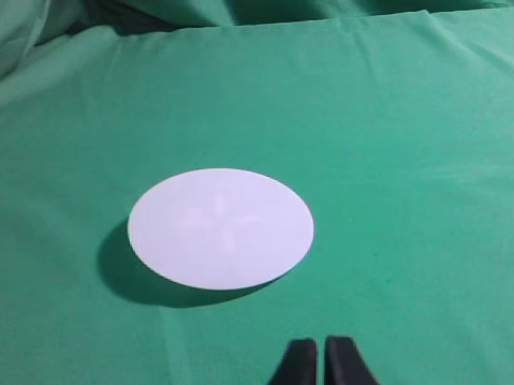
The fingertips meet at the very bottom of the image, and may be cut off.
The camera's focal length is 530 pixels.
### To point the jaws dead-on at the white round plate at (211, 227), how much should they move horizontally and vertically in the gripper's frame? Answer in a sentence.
In the gripper's frame, pointing the fingers straight at the white round plate at (211, 227) calls for a shift of 7.1 cm to the left and 4.5 cm down.

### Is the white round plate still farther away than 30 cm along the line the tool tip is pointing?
no

